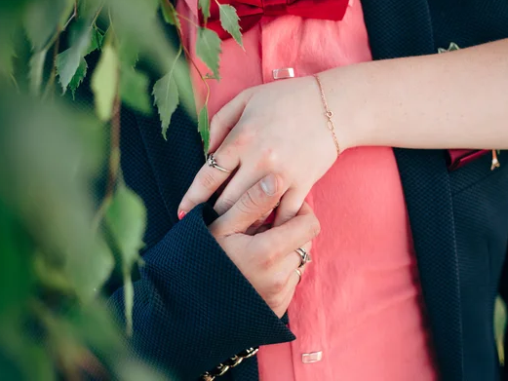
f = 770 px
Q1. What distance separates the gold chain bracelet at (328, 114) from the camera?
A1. 55.3 cm.

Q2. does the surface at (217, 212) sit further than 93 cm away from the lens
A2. No.

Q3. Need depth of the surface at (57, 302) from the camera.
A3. 33.9 cm.

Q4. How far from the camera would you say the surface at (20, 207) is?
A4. 30.8 cm.

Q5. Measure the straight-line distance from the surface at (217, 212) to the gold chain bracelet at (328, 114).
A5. 10.5 cm.

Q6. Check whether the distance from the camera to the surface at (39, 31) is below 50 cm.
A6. Yes.

